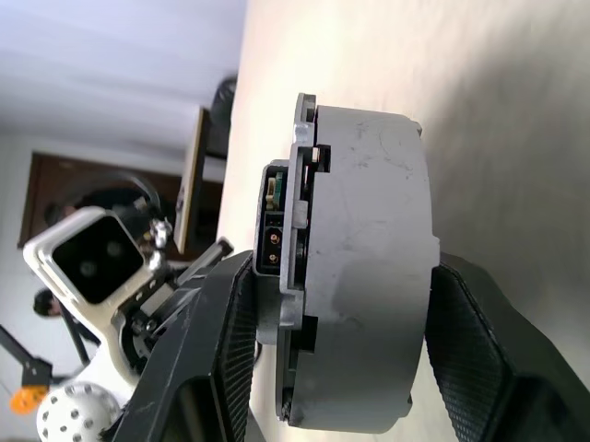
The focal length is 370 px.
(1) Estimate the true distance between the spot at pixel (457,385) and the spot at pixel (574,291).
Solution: 0.046 metres or so.
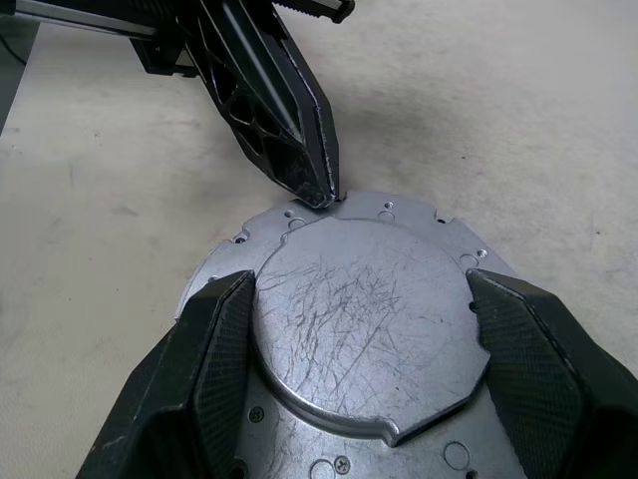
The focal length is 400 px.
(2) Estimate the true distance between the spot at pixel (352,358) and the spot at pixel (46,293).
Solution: 0.096 metres or so.
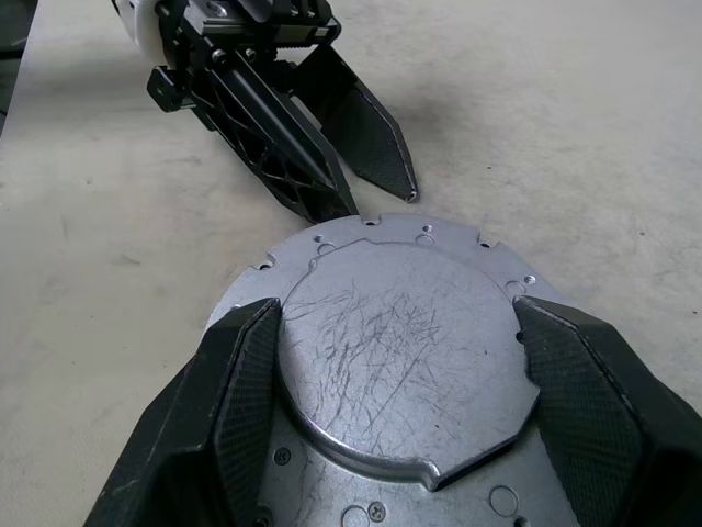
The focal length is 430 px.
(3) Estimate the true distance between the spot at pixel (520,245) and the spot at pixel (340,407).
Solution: 0.101 metres or so.
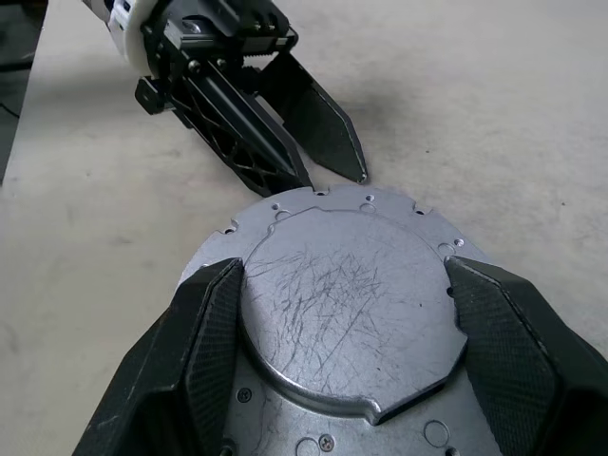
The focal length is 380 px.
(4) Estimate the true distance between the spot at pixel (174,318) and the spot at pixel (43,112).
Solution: 0.197 metres or so.
